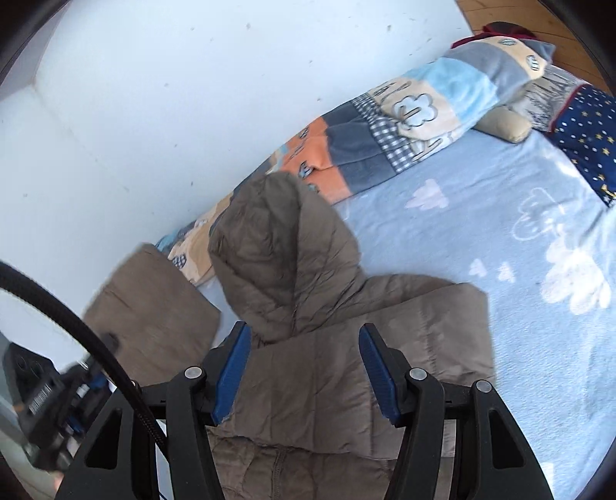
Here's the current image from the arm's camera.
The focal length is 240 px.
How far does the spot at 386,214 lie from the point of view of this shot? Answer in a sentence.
In camera coordinates, the spot at 386,214 has a depth of 45.6 centimeters.

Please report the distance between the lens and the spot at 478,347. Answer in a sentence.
Looking through the camera, the spot at 478,347 is about 16.8 centimeters away.

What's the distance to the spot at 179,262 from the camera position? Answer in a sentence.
The distance from the camera to the spot at 179,262 is 78.3 centimeters.

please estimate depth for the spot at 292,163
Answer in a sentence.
The spot at 292,163 lies at roughly 56.9 centimeters from the camera.

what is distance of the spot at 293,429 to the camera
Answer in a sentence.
From the viewpoint of this photo, the spot at 293,429 is 23.4 centimeters away.

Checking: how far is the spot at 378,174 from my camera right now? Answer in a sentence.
From the viewpoint of this photo, the spot at 378,174 is 50.1 centimeters away.

